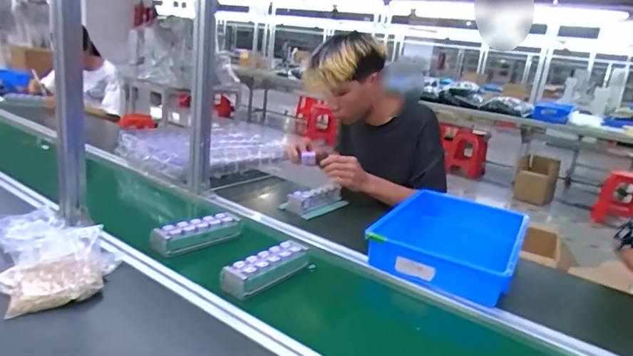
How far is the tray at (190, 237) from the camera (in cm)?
98.4
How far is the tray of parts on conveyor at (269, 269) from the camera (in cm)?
87.2
